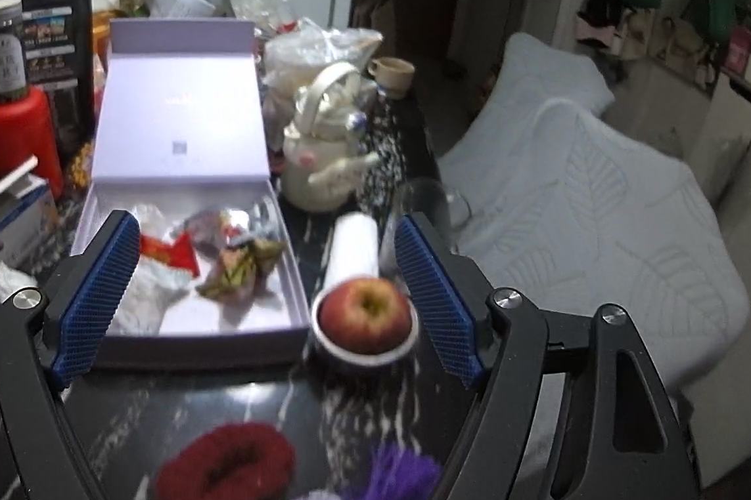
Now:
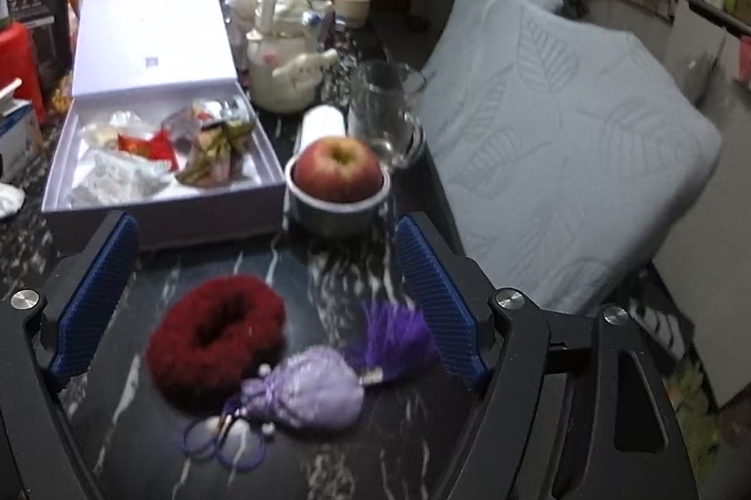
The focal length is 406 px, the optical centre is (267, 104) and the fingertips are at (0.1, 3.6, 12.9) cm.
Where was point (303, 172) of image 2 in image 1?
[331, 318]
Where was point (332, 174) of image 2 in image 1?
[360, 328]
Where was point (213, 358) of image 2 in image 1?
out of view
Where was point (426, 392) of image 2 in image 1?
out of view
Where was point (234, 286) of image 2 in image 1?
[247, 434]
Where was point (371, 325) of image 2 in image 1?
[376, 468]
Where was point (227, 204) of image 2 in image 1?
[247, 340]
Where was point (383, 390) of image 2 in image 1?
out of view
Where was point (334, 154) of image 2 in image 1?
[365, 303]
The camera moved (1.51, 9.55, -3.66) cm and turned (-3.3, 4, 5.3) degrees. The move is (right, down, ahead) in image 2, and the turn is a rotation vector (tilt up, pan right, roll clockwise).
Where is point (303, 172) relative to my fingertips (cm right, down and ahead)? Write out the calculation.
In image 1: (331, 318)
Lens distortion: too large to triangulate
Estimated depth ≈ 34.6 cm
Right of the camera = (x - centre x) * depth / focal length = (303 - 267) * 34.6 / 406 = 3.1 cm
Down from the camera = (y - centre y) * depth / focal length = (172 - 104) * 34.6 / 406 = 5.8 cm
From the fingertips = (right, down, depth) - fingertips = (3.1, 5.8, 34.6) - (0.1, 3.6, 12.9) = (3.0, 2.2, 21.7) cm
If I closed now, would that point be between the fingertips? no
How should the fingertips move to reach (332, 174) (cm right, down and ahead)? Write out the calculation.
In image 1: (360, 328)
Lens distortion: too large to triangulate
Estimated depth ≈ 33.0 cm
Right of the camera ≈ 5.4 cm
Down from the camera ≈ 5.8 cm
From the fingertips = (right, down, depth) - fingertips = (5.4, 5.8, 33.0) - (0.1, 3.6, 12.9) = (5.3, 2.2, 20.1) cm
If I closed now, would that point be between the fingertips? no
